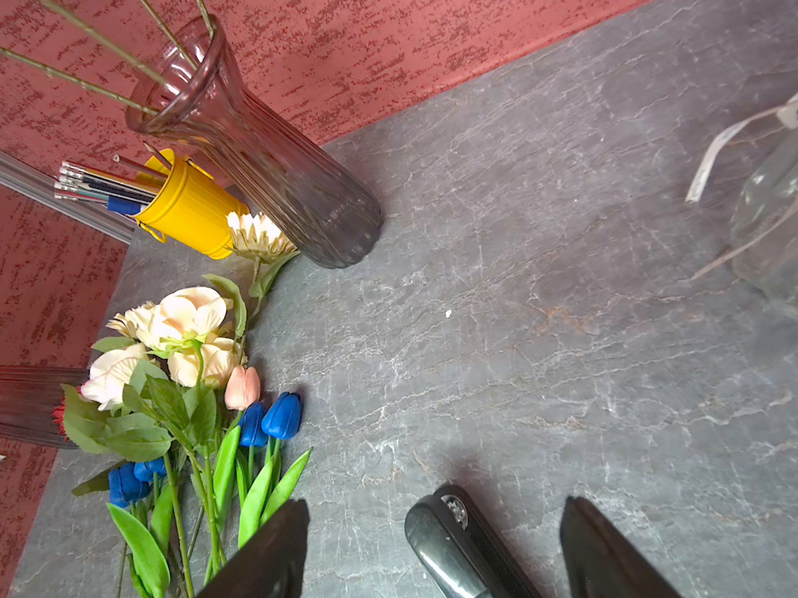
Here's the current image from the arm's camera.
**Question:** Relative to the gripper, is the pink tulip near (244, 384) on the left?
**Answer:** yep

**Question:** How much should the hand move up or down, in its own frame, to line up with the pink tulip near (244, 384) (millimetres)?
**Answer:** down: 153 mm

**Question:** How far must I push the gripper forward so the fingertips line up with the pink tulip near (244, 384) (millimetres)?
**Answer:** ~261 mm

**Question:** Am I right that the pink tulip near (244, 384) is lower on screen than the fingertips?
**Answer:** nope

